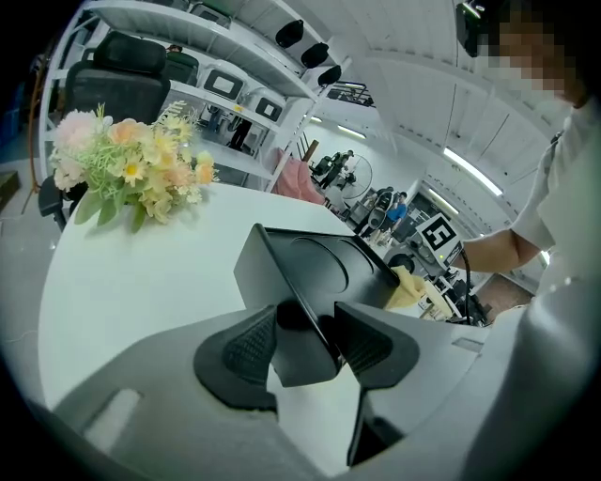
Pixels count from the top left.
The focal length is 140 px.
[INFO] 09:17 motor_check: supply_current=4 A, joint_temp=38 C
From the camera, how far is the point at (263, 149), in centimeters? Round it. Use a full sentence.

The distance from the camera to the point at (263, 149) is 155 cm.

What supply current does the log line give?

4 A

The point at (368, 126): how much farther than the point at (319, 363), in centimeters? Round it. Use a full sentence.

The distance from the camera to the point at (368, 126) exceeds that to the point at (319, 363) by 345 cm.

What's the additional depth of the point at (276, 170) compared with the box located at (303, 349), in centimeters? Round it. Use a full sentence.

From the camera, the point at (276, 170) is more distant than the box located at (303, 349) by 126 cm.

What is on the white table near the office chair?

A bunch of pale pink, yellow and orange flowers is on the table near the chair.

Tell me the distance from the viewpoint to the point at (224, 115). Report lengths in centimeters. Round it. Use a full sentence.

Seen from the camera, the point at (224, 115) lies at a depth of 363 cm.

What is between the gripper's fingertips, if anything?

The near end of a black box is between the fingertips, though it's not clear how firmly it is held.

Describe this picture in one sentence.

A wide-angle view shows a gripper with black fingertips at a black box on a white table, with flowers, shelves and a person in a busy workshop-like room.

